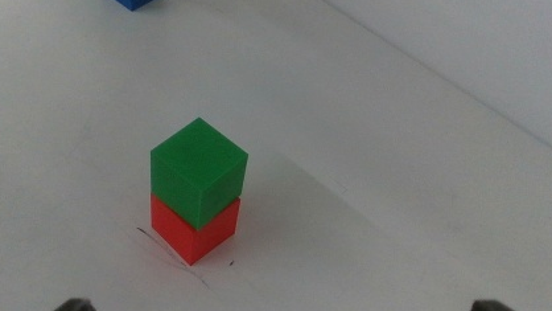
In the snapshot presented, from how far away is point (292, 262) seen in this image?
0.49m

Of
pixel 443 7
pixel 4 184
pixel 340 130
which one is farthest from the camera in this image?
pixel 443 7

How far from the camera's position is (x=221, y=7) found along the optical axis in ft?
2.32

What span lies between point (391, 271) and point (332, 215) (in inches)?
2.80

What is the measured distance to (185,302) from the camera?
0.45 m

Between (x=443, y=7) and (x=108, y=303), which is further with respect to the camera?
(x=443, y=7)

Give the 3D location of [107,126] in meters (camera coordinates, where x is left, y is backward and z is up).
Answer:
(0.158, -0.556, 0.027)

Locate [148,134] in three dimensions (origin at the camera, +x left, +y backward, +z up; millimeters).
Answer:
(120, -558, 20)

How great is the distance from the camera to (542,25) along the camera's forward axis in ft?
1.93

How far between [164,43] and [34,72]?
138mm

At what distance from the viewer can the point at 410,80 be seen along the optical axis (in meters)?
0.67

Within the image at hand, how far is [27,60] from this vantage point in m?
0.60

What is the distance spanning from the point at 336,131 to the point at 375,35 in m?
0.17

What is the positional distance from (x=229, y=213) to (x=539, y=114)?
1.185 feet

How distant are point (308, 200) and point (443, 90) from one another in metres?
0.23

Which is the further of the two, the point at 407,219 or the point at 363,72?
the point at 363,72

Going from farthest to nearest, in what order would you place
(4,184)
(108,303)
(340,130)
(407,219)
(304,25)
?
(304,25) > (340,130) > (407,219) > (4,184) > (108,303)

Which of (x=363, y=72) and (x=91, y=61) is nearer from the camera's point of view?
(x=91, y=61)

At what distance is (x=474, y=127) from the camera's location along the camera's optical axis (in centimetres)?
63.9

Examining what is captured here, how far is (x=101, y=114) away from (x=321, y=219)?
0.759 feet

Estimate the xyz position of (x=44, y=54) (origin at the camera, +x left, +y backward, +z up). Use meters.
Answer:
(0.237, -0.605, 0.102)

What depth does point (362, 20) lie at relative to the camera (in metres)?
0.72

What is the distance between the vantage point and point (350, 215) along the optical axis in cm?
53.7
